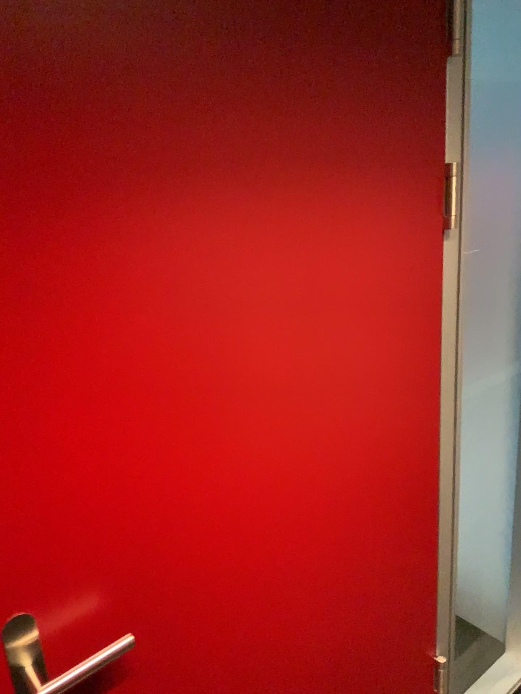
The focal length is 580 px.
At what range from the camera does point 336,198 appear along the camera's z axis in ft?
3.02

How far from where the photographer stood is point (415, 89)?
995 mm

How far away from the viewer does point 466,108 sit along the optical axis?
4.04 ft

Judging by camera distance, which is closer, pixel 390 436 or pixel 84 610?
pixel 84 610

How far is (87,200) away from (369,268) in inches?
20.3

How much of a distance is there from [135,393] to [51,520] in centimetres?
18

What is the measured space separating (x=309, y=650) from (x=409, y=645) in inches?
14.3

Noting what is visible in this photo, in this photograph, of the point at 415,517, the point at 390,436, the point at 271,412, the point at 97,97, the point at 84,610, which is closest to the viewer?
the point at 97,97

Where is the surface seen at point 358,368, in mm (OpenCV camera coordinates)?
(177, 52, 1030)

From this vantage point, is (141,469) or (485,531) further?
(485,531)

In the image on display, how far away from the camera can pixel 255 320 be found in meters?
0.86

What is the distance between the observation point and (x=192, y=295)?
78cm

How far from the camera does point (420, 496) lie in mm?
1246

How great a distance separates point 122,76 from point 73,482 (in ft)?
1.61

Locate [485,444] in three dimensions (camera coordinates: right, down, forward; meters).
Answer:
(0.72, 0.33, 1.83)

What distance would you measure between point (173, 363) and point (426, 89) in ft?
2.19

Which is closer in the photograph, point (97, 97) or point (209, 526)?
point (97, 97)

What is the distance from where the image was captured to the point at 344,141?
91 cm

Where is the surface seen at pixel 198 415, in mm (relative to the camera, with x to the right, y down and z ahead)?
(-87, 108, 824)

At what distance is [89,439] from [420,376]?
2.28 feet

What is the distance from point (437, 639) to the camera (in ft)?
4.58

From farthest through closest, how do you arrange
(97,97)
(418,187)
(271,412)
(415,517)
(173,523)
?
(415,517)
(418,187)
(271,412)
(173,523)
(97,97)

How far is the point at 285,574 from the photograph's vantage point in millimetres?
1001
